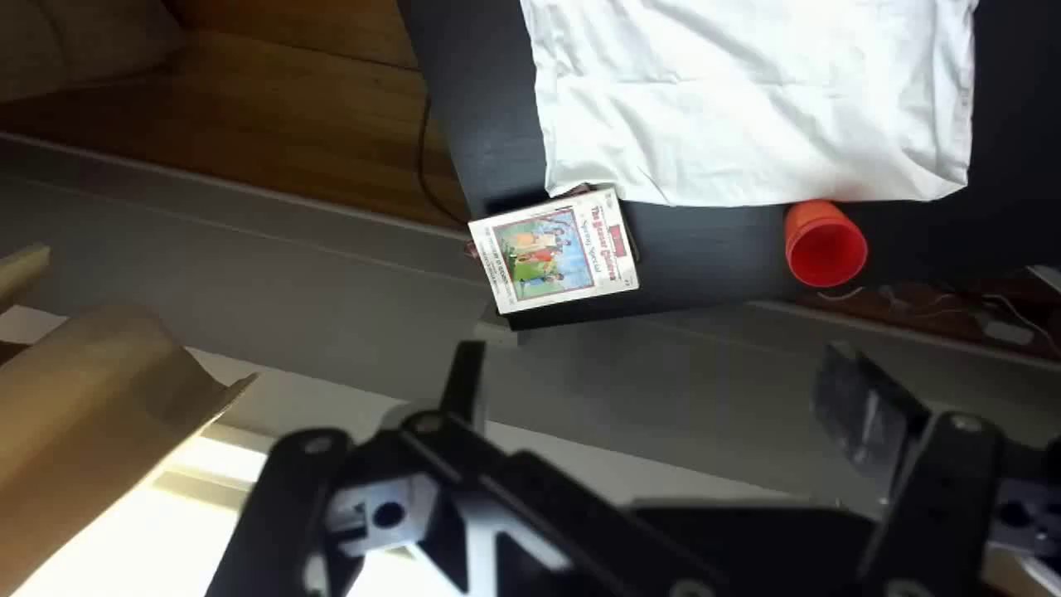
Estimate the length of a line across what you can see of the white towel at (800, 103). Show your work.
Actual size: about 45.8 cm
Opposite edges: (537, 103), (971, 103)
Apparent size = 971 - 537 = 434 px
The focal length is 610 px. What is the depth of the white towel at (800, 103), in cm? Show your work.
Depth = focal length * actual size / apparent size = 610 * 45.8 / 434 = 64.4 cm
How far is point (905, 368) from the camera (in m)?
1.148
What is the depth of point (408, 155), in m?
1.292
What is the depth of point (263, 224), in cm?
127.7
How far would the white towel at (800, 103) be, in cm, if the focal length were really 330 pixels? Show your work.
Depth = focal length * actual size / apparent size = 330 * 45.8 / 434 = 34.8 cm
